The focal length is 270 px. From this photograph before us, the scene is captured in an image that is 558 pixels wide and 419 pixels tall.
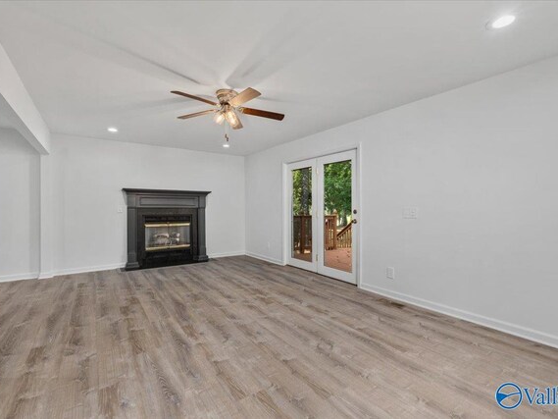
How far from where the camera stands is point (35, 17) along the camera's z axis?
6.12ft

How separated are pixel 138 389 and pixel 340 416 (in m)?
1.28

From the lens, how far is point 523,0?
168 cm

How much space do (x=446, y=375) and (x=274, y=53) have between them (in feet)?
9.10

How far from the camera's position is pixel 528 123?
2415 millimetres

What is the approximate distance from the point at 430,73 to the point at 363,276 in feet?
8.57

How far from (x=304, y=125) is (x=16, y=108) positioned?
10.9 ft

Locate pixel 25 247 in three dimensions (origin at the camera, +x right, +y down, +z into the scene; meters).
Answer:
(-4.14, 0.63, 4.53)

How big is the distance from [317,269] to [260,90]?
3.11 metres

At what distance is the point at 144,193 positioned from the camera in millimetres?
5315

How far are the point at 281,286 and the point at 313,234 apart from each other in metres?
1.21

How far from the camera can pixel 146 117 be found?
3870mm

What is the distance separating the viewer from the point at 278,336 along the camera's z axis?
2.50 metres

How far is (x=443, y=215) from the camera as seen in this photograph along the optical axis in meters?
3.01

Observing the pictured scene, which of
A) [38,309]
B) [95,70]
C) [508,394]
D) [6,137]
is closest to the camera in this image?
[508,394]

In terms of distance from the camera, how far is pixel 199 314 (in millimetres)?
3013

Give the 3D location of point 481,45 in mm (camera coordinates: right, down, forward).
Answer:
(1608, -1302, 2137)

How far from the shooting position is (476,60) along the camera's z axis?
2.34 metres

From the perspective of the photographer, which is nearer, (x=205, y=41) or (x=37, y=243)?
(x=205, y=41)

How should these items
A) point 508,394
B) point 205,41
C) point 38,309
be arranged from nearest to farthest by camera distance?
point 508,394
point 205,41
point 38,309

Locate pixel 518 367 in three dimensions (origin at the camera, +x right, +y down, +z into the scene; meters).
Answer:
(1.78, 1.17, 1.99)

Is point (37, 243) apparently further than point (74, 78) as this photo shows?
Yes

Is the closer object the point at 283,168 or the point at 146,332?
the point at 146,332
